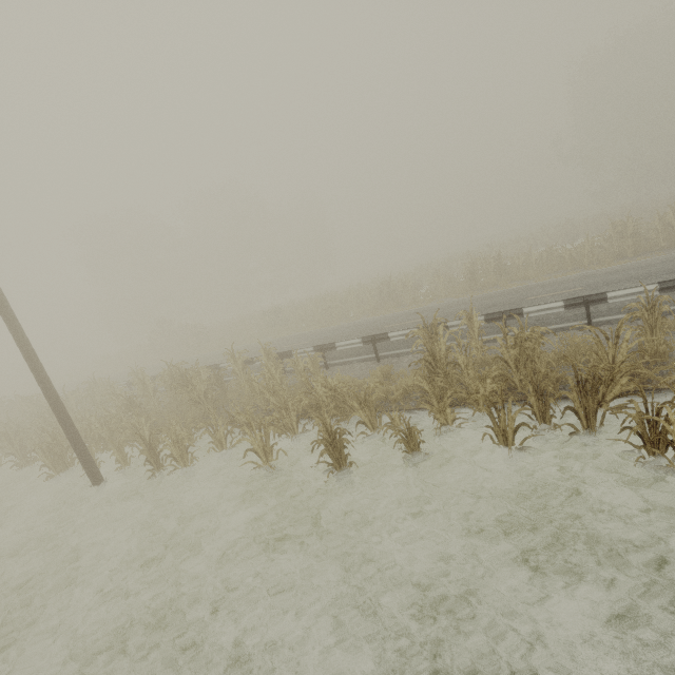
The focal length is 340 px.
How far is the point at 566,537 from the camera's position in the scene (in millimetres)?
4609

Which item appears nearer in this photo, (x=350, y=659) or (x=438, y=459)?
(x=350, y=659)

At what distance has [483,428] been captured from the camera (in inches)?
283

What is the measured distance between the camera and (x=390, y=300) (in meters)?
22.4

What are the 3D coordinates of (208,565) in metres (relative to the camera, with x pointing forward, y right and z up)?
(6.02, -2.30, -4.07)

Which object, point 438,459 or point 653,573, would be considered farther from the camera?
point 438,459

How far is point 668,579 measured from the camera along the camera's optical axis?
380 centimetres

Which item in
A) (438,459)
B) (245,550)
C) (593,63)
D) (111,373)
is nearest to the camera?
(245,550)

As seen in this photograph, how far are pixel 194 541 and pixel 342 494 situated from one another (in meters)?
3.09

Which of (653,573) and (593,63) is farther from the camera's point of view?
(593,63)

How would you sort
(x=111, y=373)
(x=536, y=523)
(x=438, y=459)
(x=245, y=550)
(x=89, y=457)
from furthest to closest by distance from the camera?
(x=111, y=373), (x=89, y=457), (x=438, y=459), (x=245, y=550), (x=536, y=523)

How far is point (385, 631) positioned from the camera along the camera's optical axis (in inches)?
163

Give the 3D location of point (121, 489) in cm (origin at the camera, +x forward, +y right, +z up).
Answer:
(955, -610, -431)

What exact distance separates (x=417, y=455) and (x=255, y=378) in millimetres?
5142

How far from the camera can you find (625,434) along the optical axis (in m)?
6.03

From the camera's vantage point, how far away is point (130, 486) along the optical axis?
9594 mm

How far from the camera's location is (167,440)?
28.2 ft

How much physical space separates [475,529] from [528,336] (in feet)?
12.9

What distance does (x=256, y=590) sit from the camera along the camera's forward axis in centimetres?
524
